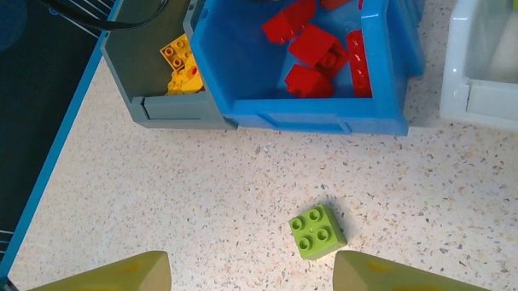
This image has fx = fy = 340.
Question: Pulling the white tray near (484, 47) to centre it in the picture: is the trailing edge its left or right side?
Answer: right

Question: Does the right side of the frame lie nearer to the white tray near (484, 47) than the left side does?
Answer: yes

